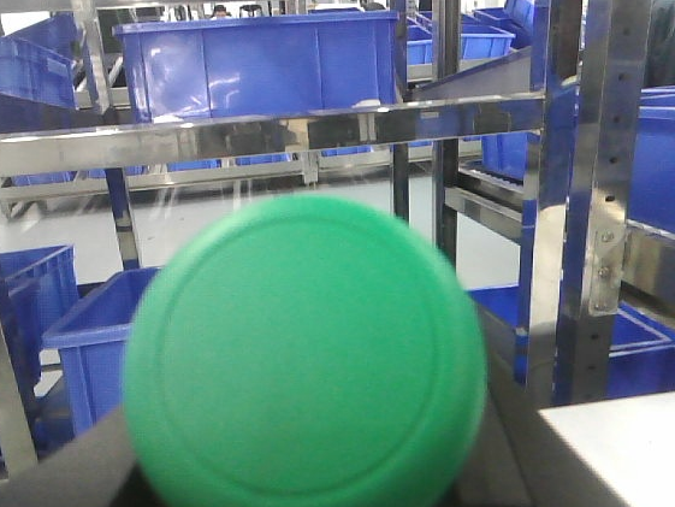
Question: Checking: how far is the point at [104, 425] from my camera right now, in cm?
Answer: 8.5

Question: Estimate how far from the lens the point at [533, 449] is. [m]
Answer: 0.077

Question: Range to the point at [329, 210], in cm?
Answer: 7.7

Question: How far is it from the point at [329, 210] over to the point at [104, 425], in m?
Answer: 0.044

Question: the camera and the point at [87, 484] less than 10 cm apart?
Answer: yep

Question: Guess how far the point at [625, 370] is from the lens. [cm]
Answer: 126.7

